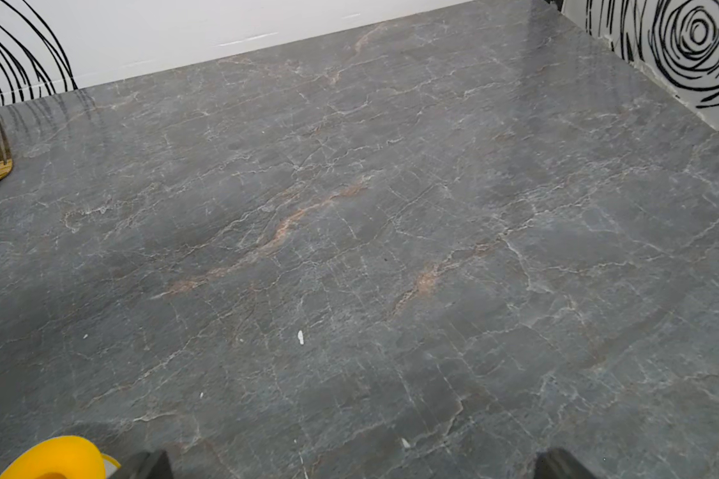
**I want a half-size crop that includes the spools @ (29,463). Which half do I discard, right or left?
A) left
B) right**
B

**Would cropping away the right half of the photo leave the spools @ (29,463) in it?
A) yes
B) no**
A

